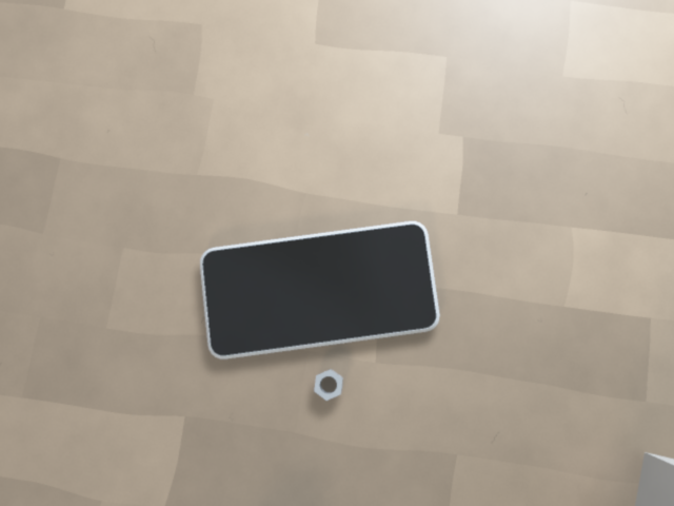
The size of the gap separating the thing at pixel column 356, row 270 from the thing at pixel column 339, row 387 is 0.6 inches.
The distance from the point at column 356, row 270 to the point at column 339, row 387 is 2.8 inches.
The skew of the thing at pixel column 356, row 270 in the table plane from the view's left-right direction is 7°.
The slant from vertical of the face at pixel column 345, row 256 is 90°.
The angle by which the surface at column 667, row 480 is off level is 90°.
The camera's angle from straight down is 8°.
